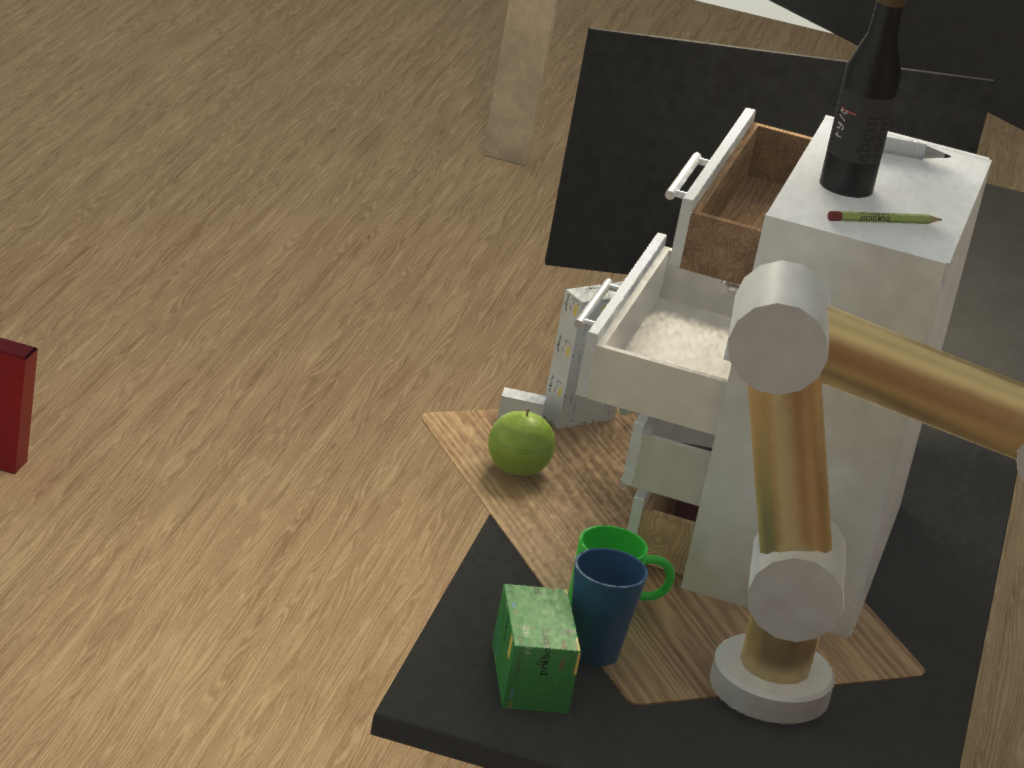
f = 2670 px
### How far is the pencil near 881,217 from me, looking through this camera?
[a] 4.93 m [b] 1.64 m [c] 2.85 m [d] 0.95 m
c

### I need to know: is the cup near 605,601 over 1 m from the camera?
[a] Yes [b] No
a

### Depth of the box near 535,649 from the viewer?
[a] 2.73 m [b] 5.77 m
a

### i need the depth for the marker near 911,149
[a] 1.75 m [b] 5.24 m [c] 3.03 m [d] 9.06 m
c

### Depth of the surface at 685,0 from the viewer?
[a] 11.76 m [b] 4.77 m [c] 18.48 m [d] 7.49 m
d

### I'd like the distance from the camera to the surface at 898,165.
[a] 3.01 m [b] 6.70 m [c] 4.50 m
a

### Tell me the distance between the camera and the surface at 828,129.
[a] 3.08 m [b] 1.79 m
a

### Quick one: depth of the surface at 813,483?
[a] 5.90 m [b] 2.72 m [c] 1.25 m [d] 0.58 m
b

